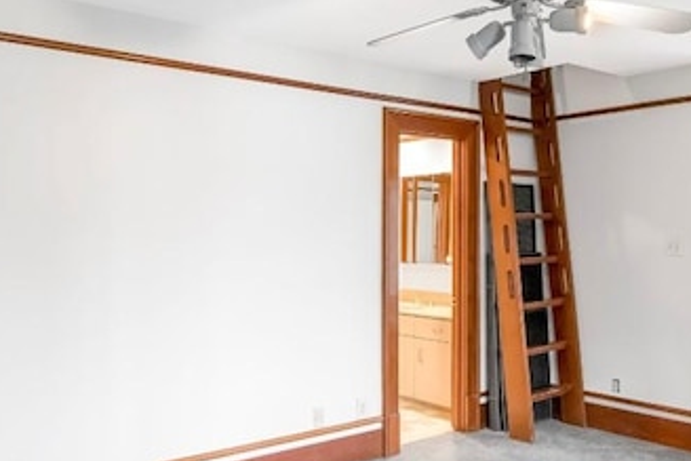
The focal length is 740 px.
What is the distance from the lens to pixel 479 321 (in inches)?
201

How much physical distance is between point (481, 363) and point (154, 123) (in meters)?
2.74

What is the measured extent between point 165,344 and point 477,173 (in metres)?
2.43

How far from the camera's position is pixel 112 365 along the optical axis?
3598 millimetres

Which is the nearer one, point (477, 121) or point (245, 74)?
point (245, 74)

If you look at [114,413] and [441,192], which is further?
[441,192]

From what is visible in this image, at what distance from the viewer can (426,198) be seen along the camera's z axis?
621cm

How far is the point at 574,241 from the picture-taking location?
5254mm

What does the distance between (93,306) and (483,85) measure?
2.90 m

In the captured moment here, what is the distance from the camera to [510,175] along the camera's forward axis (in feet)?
16.6

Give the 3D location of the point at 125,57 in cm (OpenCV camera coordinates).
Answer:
(-103, -81, 362)

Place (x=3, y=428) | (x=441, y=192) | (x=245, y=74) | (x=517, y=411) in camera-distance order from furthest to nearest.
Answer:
(x=441, y=192) > (x=517, y=411) > (x=245, y=74) > (x=3, y=428)

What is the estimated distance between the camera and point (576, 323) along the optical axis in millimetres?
5163

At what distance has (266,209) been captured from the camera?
4068mm

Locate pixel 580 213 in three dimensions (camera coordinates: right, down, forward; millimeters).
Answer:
(1703, -121, 5214)

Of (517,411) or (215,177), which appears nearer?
(215,177)

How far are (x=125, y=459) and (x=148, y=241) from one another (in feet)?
3.43

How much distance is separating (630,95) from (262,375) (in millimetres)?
3031

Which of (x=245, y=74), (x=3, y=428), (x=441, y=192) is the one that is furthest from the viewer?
(x=441, y=192)

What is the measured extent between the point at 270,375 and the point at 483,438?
63.9 inches

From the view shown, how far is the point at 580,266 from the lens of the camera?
5214 mm

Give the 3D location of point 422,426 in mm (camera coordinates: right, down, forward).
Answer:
(553, 1389, 5199)

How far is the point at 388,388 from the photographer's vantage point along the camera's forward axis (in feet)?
14.9
